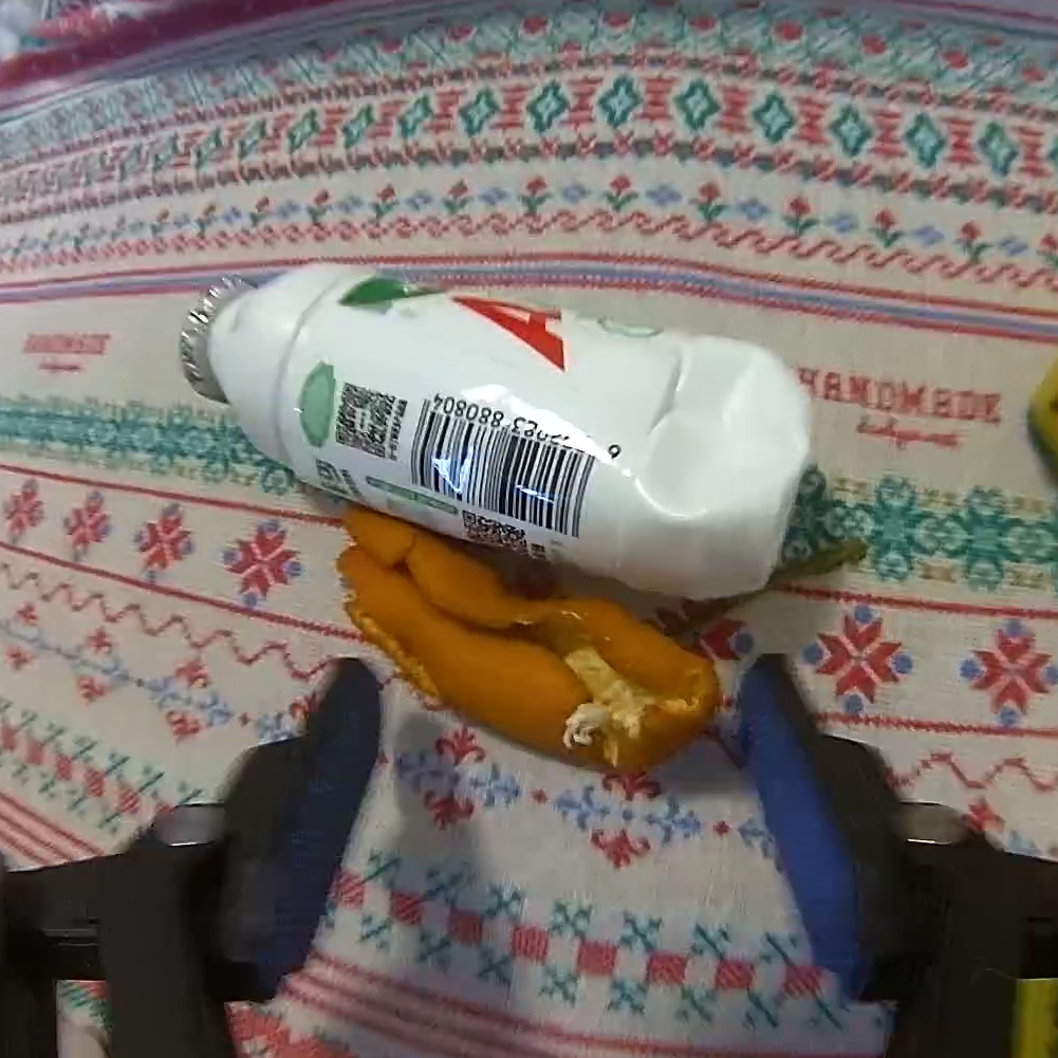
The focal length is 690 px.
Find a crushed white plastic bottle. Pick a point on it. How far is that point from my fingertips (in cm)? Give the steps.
Where the fingertips would meet: pixel (558, 641), depth ≈ 12.9 cm
Crushed white plastic bottle: pixel (642, 457), depth ≈ 8.8 cm
Forward = object depth − fingertip depth = 8.8 − 12.9 = -4.1 cm
Right of the fingertips ≈ 1.0 cm
Down from the fingertips ≈ -3.6 cm
Total distance = √(forward² + right² + down²) = √((-4.1)² + 1.0² + (-3.6)²) = 5.5 cm
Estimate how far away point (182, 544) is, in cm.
14.3
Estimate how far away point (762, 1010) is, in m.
0.085
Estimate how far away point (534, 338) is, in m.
0.098
